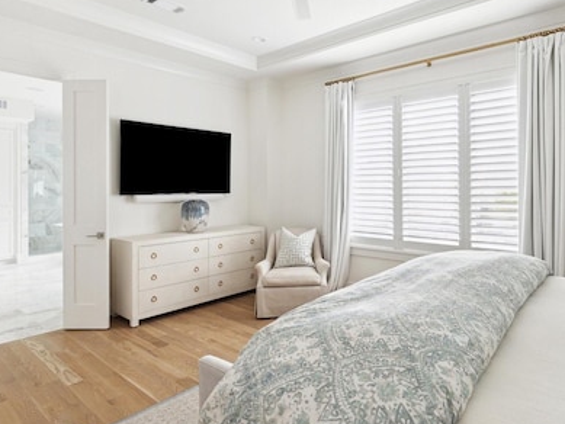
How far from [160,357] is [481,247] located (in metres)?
2.83

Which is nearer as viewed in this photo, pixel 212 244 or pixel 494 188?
pixel 494 188

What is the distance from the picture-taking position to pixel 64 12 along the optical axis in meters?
3.34

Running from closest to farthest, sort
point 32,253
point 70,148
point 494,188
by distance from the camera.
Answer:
point 494,188 < point 70,148 < point 32,253

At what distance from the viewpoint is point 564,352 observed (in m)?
1.28

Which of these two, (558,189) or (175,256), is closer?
(558,189)

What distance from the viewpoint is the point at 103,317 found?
3864mm

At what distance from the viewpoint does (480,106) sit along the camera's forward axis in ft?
10.8

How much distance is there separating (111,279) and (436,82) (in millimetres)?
3771

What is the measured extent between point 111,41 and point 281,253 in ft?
8.72

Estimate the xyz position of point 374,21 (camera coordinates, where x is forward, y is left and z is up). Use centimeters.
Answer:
(344, -86, 177)

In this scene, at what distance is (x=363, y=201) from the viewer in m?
4.33

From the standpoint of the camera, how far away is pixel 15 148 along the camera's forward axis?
293 inches

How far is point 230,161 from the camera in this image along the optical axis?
16.6 feet

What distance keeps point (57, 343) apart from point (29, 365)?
408 mm

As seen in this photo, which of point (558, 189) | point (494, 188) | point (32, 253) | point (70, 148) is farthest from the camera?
point (32, 253)

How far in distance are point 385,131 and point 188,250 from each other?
244 cm

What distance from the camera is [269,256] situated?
14.7 feet

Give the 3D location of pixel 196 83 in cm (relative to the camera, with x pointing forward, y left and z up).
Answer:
(478, 97, 154)

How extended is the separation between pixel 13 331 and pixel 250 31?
352cm

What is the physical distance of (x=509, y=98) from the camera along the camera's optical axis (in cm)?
312

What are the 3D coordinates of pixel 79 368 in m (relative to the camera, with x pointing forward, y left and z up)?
(3.08, 1.41, -1.10)
